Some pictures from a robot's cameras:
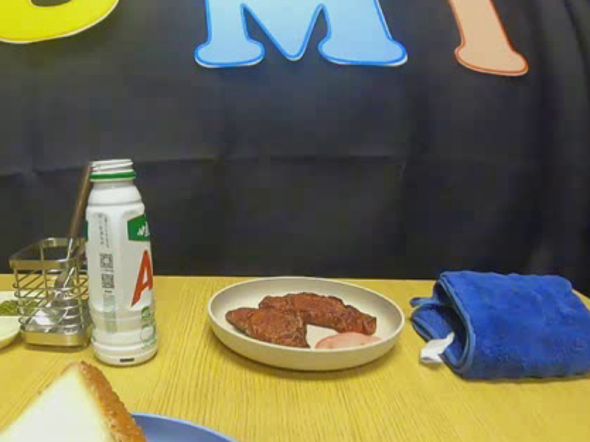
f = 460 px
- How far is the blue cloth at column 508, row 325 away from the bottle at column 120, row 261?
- 0.366 m
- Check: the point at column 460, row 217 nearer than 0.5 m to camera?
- No
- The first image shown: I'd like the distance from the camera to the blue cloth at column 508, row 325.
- 0.391 m
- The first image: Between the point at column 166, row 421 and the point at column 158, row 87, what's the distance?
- 0.620 m
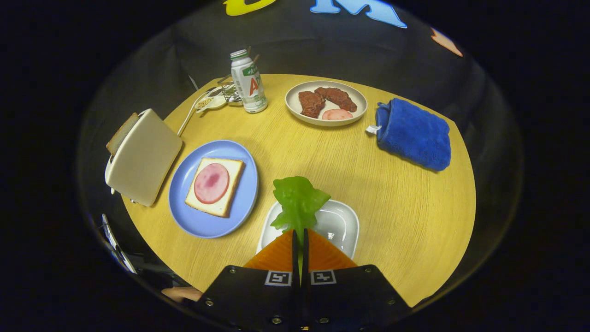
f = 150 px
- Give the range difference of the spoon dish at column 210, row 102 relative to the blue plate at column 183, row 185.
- 0.145 m
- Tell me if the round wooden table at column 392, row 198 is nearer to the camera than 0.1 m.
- No
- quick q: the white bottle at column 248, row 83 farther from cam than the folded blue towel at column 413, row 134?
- Yes
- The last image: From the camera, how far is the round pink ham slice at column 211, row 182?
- 0.226 m
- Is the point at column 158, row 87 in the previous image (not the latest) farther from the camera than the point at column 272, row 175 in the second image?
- Yes
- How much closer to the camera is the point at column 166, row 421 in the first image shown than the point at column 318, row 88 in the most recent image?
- 0.132 m
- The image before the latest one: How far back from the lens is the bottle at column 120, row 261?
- 0.363 m
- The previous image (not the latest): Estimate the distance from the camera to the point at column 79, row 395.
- 0.139 m
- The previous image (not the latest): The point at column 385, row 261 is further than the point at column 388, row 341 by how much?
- 0.380 m
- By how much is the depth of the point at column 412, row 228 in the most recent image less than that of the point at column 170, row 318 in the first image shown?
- 0.313 m
